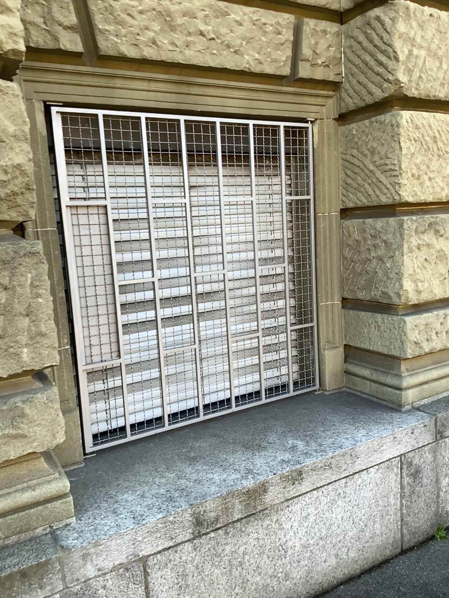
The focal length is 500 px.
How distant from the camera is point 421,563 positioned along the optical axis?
2.33 meters

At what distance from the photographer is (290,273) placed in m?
2.89

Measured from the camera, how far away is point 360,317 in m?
2.76

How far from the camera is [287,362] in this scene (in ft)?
9.71

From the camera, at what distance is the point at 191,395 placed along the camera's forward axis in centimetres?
253

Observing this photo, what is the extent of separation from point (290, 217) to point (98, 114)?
1.20 meters

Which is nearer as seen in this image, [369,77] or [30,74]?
[30,74]

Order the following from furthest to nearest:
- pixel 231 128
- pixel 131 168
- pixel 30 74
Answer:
pixel 231 128, pixel 131 168, pixel 30 74

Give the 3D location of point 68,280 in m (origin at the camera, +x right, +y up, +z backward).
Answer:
(-0.66, 0.05, -2.11)

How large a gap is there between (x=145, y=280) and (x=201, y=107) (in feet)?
2.87

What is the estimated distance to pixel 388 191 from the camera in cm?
249

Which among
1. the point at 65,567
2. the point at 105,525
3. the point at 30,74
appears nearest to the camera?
the point at 65,567

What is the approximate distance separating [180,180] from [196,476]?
142 cm

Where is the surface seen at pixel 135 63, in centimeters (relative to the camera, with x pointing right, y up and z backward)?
(-38, 98, -213)

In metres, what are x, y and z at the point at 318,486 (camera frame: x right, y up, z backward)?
(0.41, -0.83, -2.13)

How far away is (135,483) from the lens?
6.45ft

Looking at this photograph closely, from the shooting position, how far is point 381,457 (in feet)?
7.58

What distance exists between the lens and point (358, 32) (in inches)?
98.3

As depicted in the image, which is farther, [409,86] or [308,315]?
[308,315]

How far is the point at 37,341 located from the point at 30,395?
0.18 meters

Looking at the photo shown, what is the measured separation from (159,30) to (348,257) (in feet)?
4.83

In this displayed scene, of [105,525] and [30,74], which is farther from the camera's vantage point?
[30,74]

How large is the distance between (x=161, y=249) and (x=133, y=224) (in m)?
0.20
